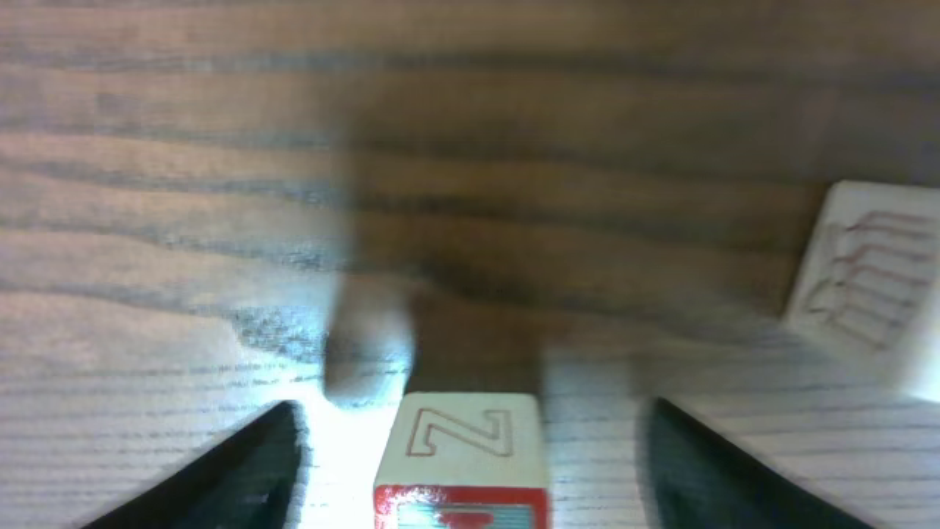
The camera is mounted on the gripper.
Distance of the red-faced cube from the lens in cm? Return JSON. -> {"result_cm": 7.9}
